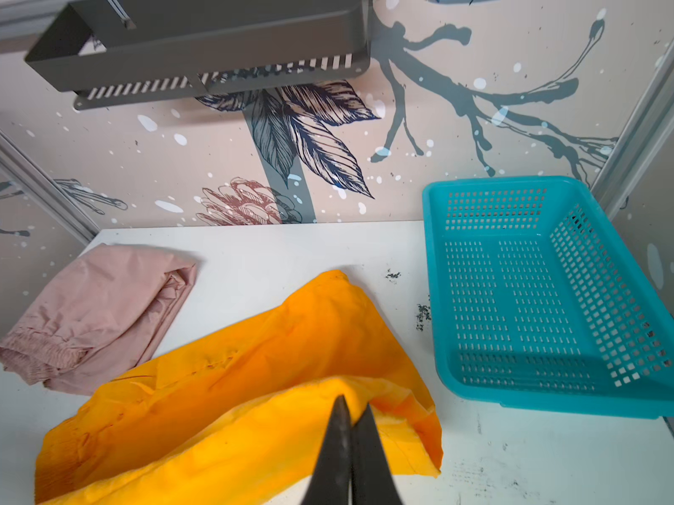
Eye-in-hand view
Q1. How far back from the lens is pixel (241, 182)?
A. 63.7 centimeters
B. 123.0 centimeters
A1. A

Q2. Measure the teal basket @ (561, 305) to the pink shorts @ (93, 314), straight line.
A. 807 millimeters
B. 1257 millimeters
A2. A

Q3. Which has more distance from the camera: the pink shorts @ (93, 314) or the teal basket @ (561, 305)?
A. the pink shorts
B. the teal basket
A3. A

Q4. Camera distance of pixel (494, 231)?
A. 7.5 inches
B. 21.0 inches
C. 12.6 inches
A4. B

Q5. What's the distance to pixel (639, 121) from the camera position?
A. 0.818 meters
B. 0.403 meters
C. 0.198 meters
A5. B

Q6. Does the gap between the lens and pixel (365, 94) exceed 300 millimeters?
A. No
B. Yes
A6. B

